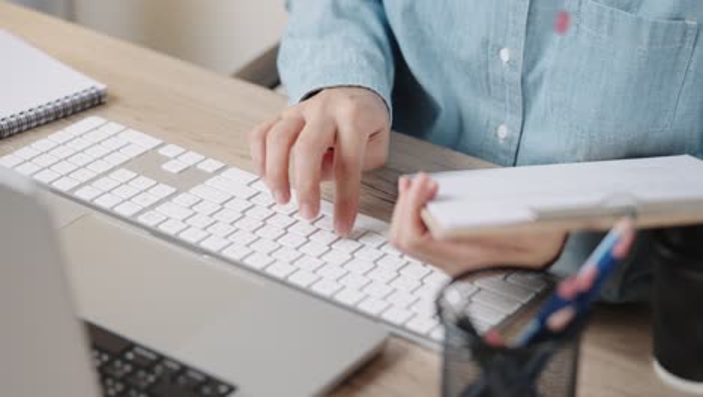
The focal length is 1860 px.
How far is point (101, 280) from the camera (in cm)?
132.5
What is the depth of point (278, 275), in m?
1.35
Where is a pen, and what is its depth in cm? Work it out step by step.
Location: (582, 284)
Edge pixels: (524, 345), (633, 218)
Apparent span = √((633 − 524)² + (345 − 218)²) = 167 px
Physical span ≈ 9.5 cm
Depth = focal length × physical span / apparent span = 1860 × 9.5 / 167 = 105.8 cm
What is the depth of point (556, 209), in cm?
119.7
